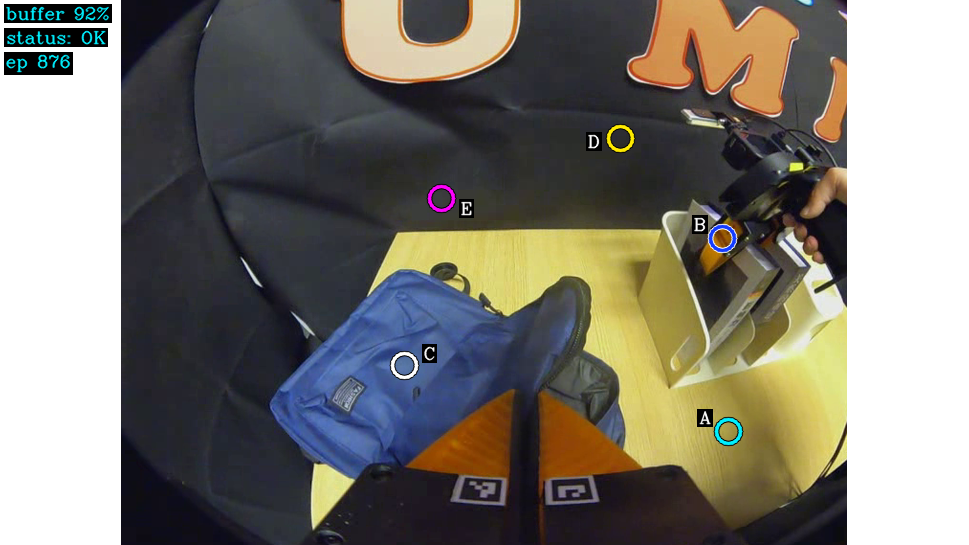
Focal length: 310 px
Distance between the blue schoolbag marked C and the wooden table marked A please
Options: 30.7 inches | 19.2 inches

19.2 inches

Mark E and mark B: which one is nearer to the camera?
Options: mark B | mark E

mark B

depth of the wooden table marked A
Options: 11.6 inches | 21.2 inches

11.6 inches

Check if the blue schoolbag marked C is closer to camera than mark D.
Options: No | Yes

Yes

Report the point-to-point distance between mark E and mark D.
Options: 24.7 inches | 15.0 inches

15.0 inches

